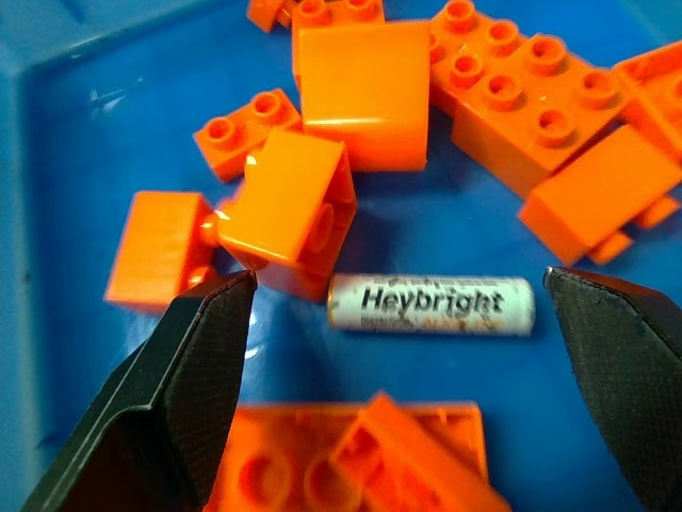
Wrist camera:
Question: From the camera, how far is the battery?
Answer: Roughly 0.101 m.

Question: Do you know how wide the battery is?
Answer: I'd put it at 0.014 m.

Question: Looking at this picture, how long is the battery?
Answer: It comes to about 0.050 m.

